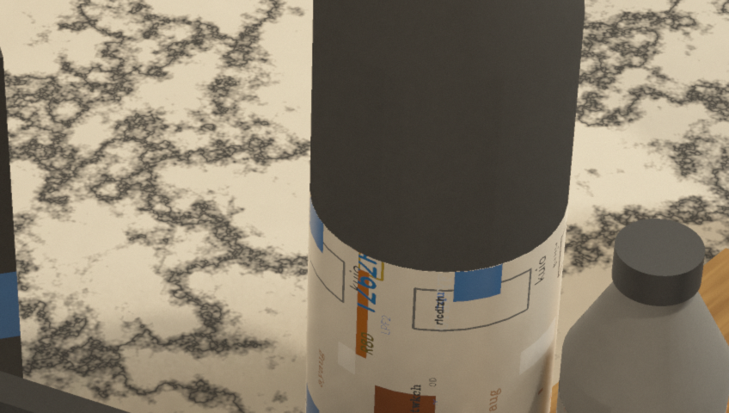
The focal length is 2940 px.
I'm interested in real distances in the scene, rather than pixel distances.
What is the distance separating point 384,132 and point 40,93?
1.286 ft

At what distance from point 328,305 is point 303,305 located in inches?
7.50

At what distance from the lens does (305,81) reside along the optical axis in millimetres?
1307

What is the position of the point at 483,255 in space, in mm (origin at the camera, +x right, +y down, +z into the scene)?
(39, 16, 962)

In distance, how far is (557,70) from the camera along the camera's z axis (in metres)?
0.93

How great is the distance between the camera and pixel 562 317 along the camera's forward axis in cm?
118.6

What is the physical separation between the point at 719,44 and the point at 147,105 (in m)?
0.26

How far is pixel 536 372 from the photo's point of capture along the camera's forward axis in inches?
39.98

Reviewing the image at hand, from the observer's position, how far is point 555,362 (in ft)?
3.82

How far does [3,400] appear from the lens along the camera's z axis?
961 mm

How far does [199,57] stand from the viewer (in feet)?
4.33

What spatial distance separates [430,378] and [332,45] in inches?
5.07

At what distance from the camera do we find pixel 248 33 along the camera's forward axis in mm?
1335

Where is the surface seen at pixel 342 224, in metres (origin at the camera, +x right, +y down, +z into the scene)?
(-0.007, 0.006, 0.969)

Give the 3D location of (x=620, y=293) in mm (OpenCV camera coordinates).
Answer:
(85, 29, 977)

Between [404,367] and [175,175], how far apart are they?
28.5cm

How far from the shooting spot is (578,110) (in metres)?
1.30
